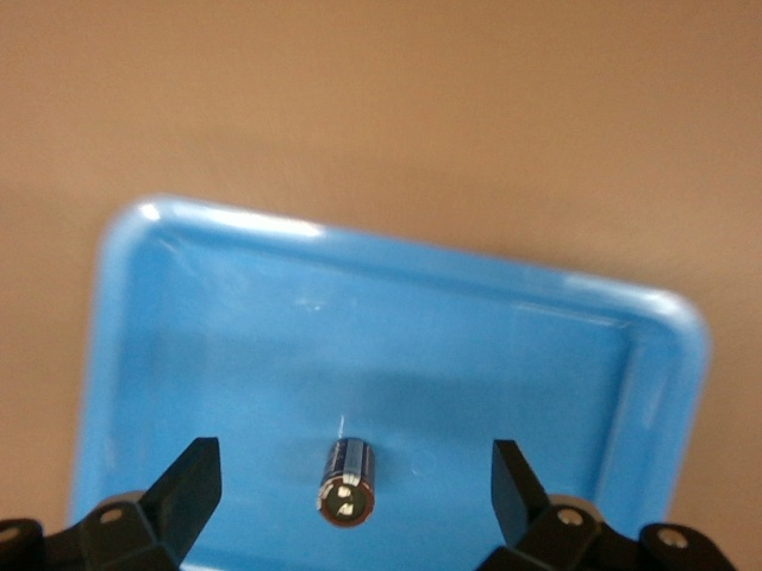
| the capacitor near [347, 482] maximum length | 50 mm. |
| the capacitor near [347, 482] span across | 28 mm. |
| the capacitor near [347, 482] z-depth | 233 mm. |
